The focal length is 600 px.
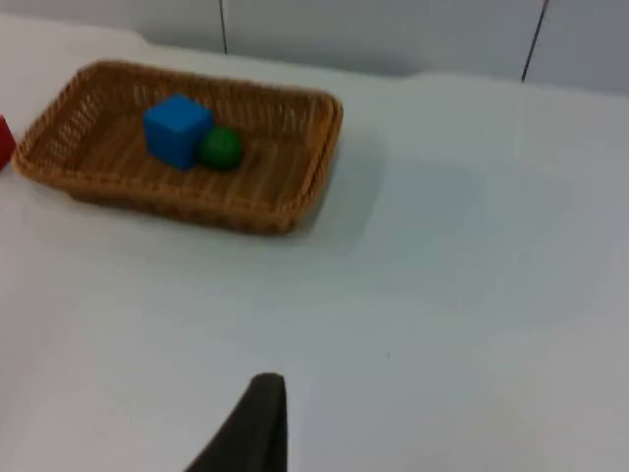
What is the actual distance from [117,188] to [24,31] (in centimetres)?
47.7

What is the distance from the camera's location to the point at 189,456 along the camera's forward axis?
16.84 inches

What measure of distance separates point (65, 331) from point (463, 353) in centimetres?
32.9

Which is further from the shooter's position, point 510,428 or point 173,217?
point 173,217

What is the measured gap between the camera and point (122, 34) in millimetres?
868

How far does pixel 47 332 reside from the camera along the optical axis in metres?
0.503

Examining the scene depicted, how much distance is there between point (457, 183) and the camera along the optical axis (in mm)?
641

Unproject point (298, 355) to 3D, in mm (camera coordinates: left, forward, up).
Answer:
(12, 486, -83)

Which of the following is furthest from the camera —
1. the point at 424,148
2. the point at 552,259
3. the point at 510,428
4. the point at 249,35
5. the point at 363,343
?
the point at 249,35

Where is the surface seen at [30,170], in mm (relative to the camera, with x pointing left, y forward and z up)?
(267, 571, 78)

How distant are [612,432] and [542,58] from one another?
1.607 feet

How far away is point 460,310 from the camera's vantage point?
52.0 centimetres

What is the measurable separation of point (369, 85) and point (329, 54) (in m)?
0.082

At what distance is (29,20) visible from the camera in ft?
2.899

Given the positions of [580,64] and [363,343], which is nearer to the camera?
[363,343]

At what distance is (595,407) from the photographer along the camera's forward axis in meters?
0.455

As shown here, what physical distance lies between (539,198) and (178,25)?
543mm

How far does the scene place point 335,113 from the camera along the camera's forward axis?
24.52 inches

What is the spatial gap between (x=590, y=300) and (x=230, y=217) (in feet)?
1.082

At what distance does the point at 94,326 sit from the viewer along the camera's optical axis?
1.663ft

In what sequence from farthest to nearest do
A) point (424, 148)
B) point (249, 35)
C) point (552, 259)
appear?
1. point (249, 35)
2. point (424, 148)
3. point (552, 259)

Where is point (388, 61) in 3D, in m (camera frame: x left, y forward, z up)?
(-0.101, 0.806, 0.257)

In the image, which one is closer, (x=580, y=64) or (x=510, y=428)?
(x=510, y=428)
